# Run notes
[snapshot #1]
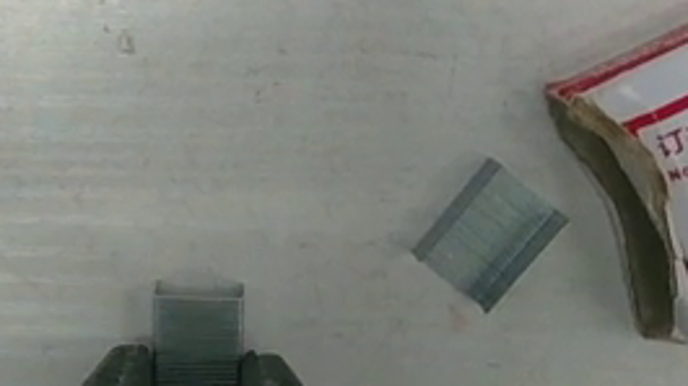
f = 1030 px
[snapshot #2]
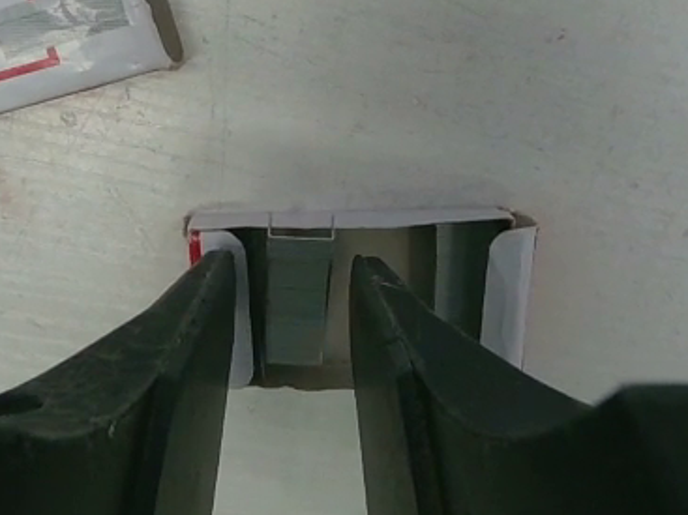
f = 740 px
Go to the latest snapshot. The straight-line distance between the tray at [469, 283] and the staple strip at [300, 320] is 0.04 meters.
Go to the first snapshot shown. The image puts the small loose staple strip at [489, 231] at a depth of 0.14 meters.
